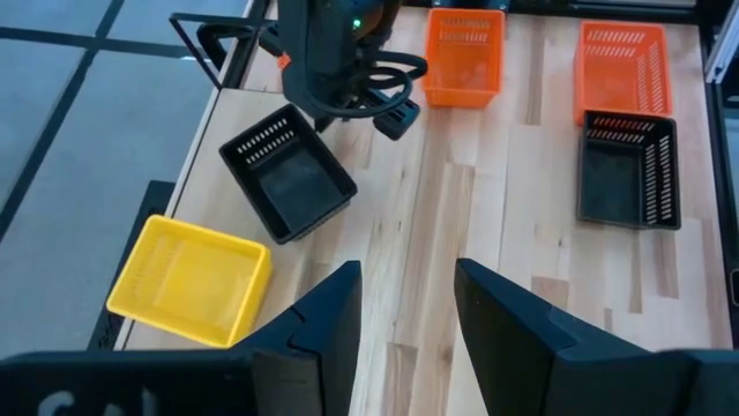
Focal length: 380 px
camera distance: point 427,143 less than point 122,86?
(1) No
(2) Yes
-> 2
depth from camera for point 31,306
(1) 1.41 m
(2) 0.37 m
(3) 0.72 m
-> 1
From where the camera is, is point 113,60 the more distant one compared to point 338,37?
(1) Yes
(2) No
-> 1
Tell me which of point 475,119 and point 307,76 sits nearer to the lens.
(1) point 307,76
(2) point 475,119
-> 1
